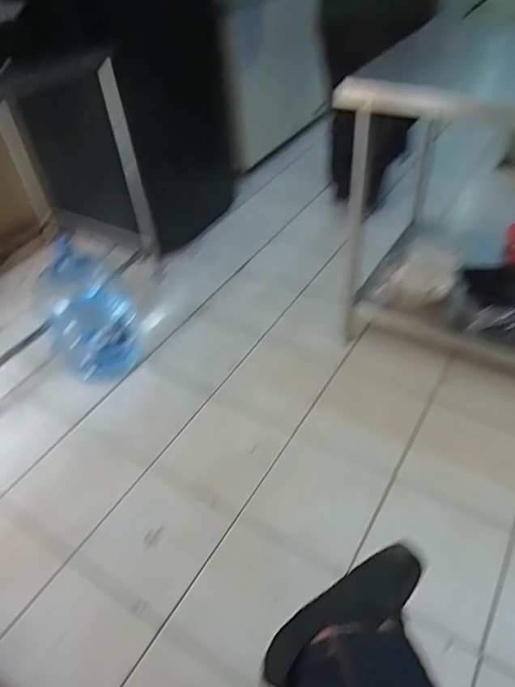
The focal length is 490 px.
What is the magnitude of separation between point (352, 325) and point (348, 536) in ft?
2.241

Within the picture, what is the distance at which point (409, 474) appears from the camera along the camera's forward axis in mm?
1264

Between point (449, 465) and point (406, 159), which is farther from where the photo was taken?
point (406, 159)

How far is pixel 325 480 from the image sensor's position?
1.250 metres

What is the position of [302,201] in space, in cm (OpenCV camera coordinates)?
(19.1, -60.4, 208.7)

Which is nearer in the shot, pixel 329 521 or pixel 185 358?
pixel 329 521

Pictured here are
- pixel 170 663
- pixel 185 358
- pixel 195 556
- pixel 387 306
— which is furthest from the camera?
pixel 185 358

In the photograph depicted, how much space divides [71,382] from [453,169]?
5.819 feet

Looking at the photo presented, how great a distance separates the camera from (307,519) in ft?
3.870

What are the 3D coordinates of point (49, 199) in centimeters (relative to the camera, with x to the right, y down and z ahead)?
(-79.4, -55.0, 187.8)

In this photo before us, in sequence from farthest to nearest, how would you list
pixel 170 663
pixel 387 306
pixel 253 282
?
pixel 253 282 > pixel 387 306 > pixel 170 663

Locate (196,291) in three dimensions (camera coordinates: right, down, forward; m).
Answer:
(-0.225, -0.193, 1.810)

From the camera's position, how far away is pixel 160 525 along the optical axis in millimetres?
1210

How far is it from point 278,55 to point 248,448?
1.652 meters

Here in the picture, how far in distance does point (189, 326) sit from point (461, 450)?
0.939m

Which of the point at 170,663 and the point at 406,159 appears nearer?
the point at 170,663

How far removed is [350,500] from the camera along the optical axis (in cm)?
120.7

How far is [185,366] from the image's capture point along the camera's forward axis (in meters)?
1.563

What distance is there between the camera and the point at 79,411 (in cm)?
144.9

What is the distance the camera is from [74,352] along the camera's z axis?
147.5cm

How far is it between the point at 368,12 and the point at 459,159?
81.3 centimetres

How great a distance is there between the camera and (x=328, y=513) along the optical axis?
1186 mm

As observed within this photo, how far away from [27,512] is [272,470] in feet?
2.064
